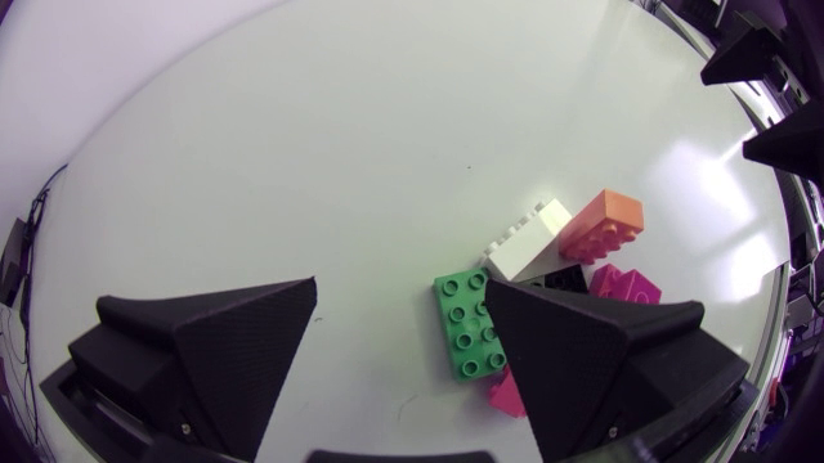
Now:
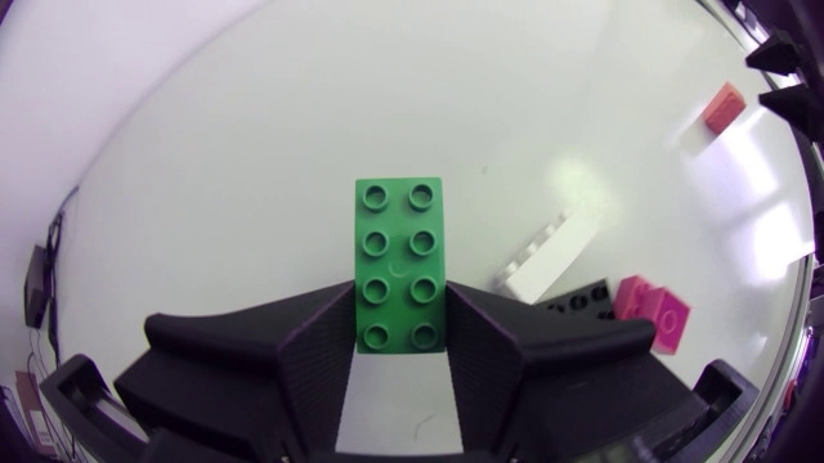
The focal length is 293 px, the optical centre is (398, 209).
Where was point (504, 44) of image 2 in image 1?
[489, 63]
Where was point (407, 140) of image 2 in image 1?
[398, 138]
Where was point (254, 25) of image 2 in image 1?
[258, 28]
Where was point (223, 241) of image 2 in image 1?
[214, 220]
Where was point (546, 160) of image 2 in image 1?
[523, 162]
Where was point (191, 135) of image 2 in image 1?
[189, 123]
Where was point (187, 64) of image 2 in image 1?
[189, 59]
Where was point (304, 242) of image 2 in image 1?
[296, 223]
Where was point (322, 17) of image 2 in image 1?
[324, 27]
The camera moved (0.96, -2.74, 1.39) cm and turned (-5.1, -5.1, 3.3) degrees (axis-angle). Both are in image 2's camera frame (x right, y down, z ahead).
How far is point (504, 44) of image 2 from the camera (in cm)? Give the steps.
Same point in image 1: (489, 63)
Lens distortion: too large to triangulate
Depth by eye ≈ 23.8 cm
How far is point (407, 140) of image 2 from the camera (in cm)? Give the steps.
Same point in image 1: (398, 138)
Lens distortion: small
With the camera's turn undone = (398, 138) rotated by (5.1, 5.1, -3.3) degrees = (420, 109)
Parallax in y = 109 - 140 = -31 px
Pixels from centre = 109 - 209 = -100 px
Depth = (focal length * move down - pixels from centre * move ahead) / parallax = (293 * (-2.74) - (-100) * 1.39) / (-31) = (-802.82 - (-139)) / (-31) = -663.82 / (-31) = 21.4 cm
